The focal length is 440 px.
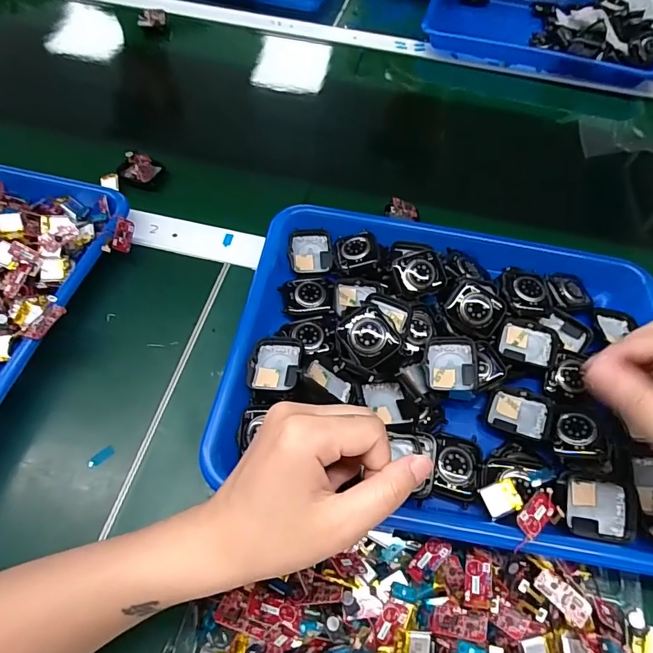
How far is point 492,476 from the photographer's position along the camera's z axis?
278 millimetres

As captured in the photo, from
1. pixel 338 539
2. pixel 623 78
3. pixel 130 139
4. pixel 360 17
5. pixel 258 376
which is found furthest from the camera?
pixel 130 139

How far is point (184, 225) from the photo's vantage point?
442 mm

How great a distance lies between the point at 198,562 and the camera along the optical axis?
208 mm

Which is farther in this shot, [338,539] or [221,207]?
[221,207]

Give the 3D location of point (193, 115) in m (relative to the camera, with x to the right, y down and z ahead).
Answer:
(-0.445, -0.708, 1.459)

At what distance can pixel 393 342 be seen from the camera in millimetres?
297

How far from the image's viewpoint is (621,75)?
594 mm

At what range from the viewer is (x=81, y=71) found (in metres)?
1.133

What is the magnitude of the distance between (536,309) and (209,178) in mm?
1525

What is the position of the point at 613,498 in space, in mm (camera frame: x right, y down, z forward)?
(181, 109, 274)

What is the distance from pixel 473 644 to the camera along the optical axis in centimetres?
22.5

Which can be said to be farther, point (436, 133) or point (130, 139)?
point (130, 139)

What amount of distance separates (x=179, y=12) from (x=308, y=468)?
2.350ft

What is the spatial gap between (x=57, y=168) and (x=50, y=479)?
42.71 inches

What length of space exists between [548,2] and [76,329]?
0.853 meters

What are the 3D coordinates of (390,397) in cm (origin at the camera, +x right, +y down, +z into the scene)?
(4.5, 4.9, 30.3)

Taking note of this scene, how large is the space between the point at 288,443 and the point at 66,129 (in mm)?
1268

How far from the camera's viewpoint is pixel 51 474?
0.291m

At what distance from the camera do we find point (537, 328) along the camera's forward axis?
33.5 cm

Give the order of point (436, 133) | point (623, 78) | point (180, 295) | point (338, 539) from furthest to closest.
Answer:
point (436, 133), point (623, 78), point (180, 295), point (338, 539)

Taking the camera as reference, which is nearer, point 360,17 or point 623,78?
point 623,78

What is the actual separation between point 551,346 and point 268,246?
0.766 ft
